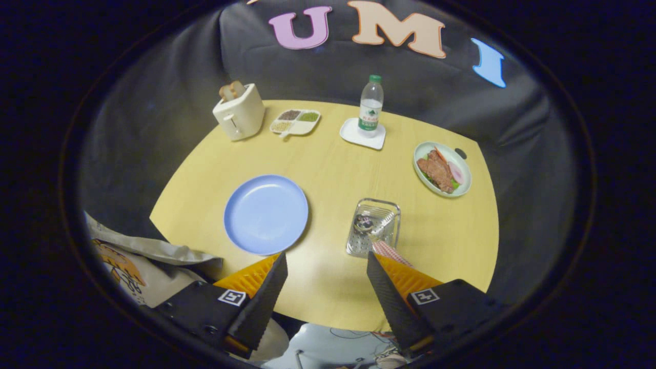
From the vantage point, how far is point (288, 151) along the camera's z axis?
1.567 ft

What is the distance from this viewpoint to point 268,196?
1.286 ft

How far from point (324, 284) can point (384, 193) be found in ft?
0.908

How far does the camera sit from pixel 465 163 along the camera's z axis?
0.407m

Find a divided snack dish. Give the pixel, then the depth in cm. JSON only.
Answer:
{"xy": [295, 122], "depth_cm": 52.5}

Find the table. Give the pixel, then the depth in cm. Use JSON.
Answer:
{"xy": [328, 169], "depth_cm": 44.0}

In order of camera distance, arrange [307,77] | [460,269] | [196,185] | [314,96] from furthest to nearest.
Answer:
[314,96] → [307,77] → [196,185] → [460,269]

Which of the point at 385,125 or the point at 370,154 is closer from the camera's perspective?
the point at 370,154

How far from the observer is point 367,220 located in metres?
0.323

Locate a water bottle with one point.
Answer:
[370, 106]

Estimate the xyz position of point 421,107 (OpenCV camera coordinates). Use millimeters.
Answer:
(357, -380, 518)

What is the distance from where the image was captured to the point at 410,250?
1.068 feet

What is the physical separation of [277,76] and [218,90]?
380 mm

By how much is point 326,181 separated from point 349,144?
6.34 inches

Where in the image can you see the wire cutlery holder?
(373, 227)

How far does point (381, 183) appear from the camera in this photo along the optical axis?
1.352 ft

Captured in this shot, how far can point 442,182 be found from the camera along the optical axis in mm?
363

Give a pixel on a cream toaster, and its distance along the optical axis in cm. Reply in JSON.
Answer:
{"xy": [239, 111], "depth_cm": 40.6}

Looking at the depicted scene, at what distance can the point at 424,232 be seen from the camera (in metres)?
0.343

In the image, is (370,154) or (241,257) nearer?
(241,257)

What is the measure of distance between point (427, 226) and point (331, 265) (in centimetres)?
24.5

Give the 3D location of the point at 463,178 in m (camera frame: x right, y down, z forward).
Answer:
(0.408, -0.046, 0.398)

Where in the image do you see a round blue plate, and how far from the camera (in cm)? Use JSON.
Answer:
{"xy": [266, 213], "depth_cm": 37.2}
